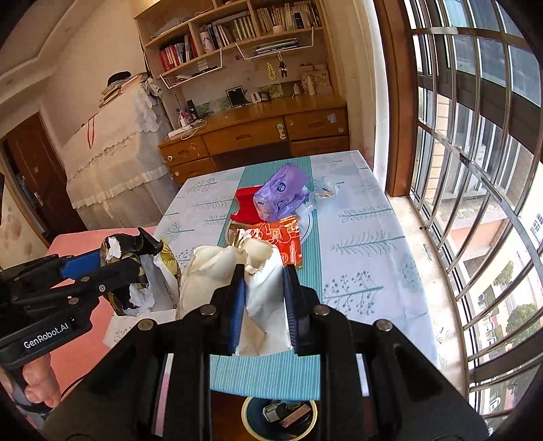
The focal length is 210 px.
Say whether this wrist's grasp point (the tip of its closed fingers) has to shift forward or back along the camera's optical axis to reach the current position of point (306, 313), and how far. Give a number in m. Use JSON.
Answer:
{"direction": "back", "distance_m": 0.054}

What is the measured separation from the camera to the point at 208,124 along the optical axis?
124.0 centimetres

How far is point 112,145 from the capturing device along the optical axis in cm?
127.9

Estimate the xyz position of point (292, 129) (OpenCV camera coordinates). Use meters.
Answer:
(0.146, -0.460, 1.069)

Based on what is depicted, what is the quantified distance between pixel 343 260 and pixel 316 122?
2.876 ft

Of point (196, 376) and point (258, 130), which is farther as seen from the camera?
point (258, 130)

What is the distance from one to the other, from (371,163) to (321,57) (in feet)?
3.00

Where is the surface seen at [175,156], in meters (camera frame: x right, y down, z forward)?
(-0.617, -0.386, 1.293)

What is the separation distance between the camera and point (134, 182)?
53.05 inches

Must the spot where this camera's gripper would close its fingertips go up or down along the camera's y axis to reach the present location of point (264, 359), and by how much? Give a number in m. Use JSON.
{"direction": "down", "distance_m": 0.192}

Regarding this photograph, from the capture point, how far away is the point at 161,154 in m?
1.38

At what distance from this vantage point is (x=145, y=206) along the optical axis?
1498mm

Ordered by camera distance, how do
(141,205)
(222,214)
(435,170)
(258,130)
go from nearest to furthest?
(222,214)
(435,170)
(258,130)
(141,205)

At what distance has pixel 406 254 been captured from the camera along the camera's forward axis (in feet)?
1.09

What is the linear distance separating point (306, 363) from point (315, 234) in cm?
26.3

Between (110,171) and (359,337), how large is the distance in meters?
1.87

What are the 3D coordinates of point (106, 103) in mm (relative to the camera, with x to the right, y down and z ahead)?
(-1404, -970, 1237)

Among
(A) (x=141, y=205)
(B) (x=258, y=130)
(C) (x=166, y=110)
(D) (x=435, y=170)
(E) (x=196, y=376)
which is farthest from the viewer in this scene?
(A) (x=141, y=205)

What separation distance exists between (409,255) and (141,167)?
61.12 inches

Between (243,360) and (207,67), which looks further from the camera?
(207,67)

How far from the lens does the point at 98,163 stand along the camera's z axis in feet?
4.44

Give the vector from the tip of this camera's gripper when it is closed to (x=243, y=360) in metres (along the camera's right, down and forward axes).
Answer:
(-0.036, 0.199, 0.141)

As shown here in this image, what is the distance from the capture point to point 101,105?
49.19 inches

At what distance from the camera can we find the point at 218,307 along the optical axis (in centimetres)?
8.1

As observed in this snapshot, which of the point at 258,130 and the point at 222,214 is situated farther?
the point at 258,130

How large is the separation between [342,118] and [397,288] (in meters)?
0.95

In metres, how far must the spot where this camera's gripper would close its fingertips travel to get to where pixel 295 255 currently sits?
0.26
